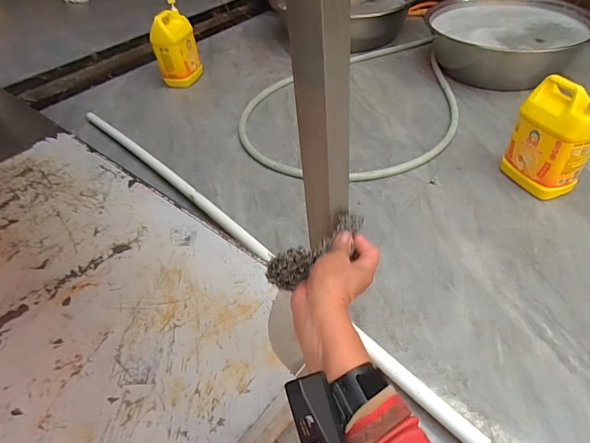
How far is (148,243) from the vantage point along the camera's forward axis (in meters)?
0.803

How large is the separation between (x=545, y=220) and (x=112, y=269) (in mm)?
1087

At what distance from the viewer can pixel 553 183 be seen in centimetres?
101.6

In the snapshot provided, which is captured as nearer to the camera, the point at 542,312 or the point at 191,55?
the point at 542,312

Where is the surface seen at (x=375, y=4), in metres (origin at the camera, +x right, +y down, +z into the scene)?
(0.461, -1.241, 2.137)

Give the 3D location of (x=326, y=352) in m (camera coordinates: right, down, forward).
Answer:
(0.030, 0.122, 0.353)

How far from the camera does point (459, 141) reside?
4.260 feet

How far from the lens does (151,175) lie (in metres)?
1.276

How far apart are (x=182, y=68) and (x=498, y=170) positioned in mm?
1411

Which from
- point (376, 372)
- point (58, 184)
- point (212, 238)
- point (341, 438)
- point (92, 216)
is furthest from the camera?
point (58, 184)

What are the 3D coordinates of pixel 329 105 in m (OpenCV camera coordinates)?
(0.031, -0.105, 0.342)

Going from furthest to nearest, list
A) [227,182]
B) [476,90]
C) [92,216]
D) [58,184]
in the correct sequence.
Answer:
[476,90]
[227,182]
[58,184]
[92,216]

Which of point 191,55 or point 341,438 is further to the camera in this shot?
point 191,55

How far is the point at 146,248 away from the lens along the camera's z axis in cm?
79.4

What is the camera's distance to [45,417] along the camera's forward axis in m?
0.572

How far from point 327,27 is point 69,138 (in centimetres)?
109.5

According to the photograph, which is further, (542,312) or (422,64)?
(422,64)

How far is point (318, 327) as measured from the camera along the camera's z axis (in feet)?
1.201

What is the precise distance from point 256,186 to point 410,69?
1.082 metres

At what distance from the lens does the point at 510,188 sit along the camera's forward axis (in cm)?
111.5

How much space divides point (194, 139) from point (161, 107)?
350mm

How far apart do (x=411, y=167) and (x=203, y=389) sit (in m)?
0.926

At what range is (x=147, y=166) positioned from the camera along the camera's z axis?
1330mm
